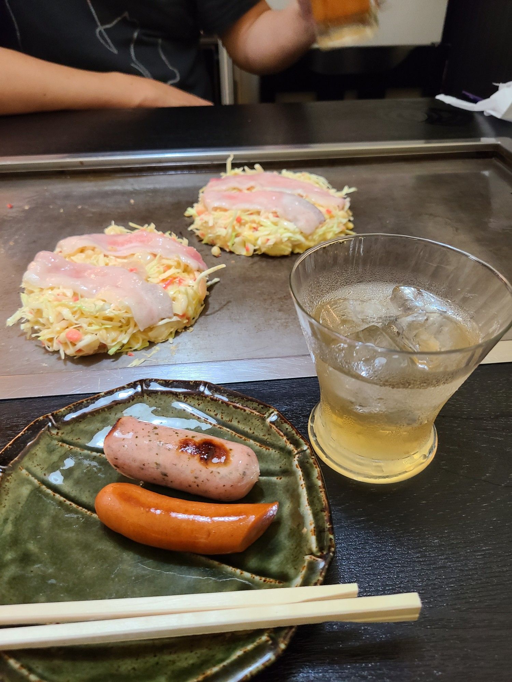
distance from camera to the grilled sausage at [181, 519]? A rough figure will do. The grilled sausage at [181, 519] lies at roughly 30 cm from the camera.
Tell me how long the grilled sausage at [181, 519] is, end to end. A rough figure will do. The true length of the grilled sausage at [181, 519], not its pixel size, is 8 cm.
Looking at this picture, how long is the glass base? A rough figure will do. Physically, the glass base is about 6 cm in length.
